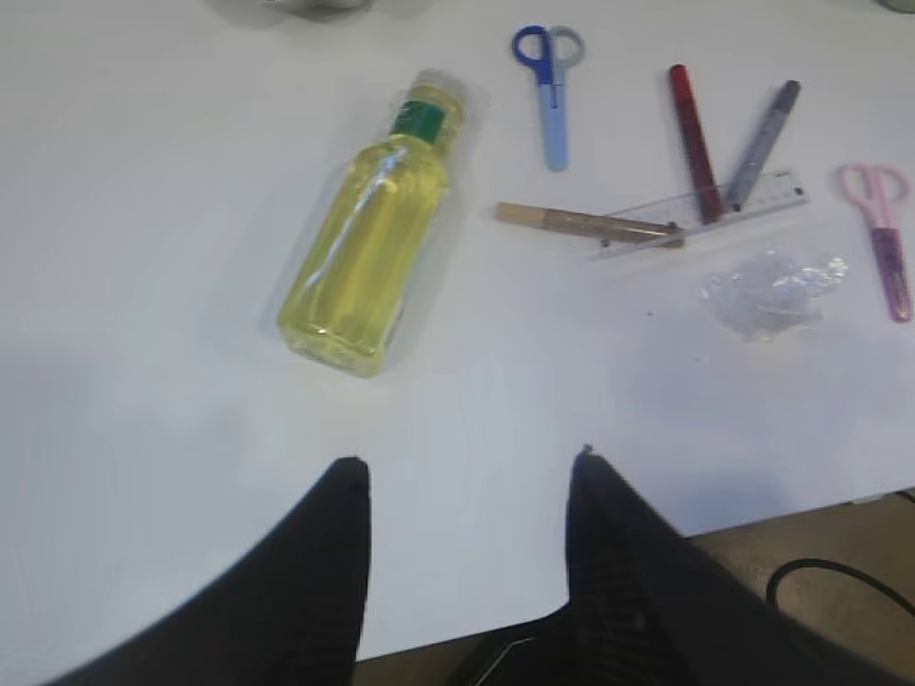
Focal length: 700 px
How far does the TCP still need to travel forward to reach the level of the bottle at [340, 310]? The bottle at [340, 310] is 10.1 inches ahead.
Operator check: the bottle at [340, 310] left or right of TCP? Left, I think.
